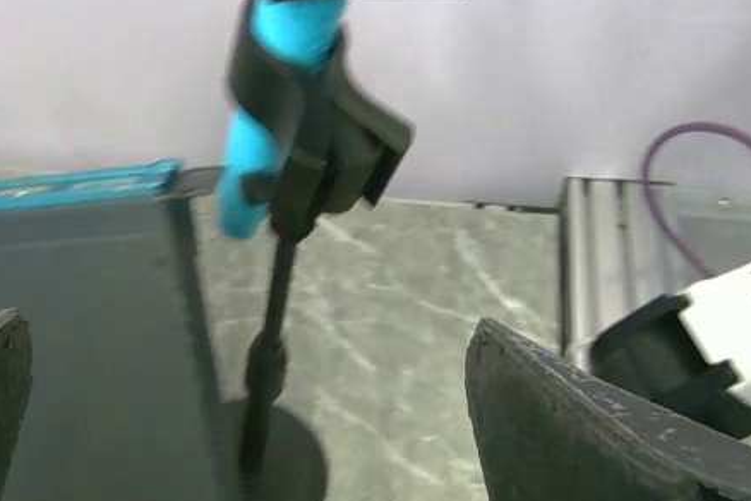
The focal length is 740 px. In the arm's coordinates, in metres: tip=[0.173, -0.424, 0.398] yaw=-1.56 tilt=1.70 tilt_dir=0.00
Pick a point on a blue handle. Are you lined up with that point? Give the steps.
Blue handle: at (297, 24)
Spot straight below the gripper: below the image
Gap right in the image: about 0.010 m
Gap up in the image: about 0.162 m
Image right, in the arm's axes = (cos(yaw), sin(yaw)) = (cos(-1.56), sin(-1.56)) = (0.011, -1.000)
Image up, in the arm's axes = (-sin(yaw), cos(yaw)) = (1.000, 0.011)
Move = gap right * image right + gap up * image up = 0.010 * (0.011, -1.000) + 0.162 * (1.000, 0.011) = (0.162, -0.008) m
Goal = tip + move = (0.173, -0.424) + (0.162, -0.008) = (0.335, -0.432) m
Length of the move = sqrt(0.162^2 + (-0.008)^2) = 0.162 m
Lined up (within 0.02 m)? 0.162 >= 0.02, so no
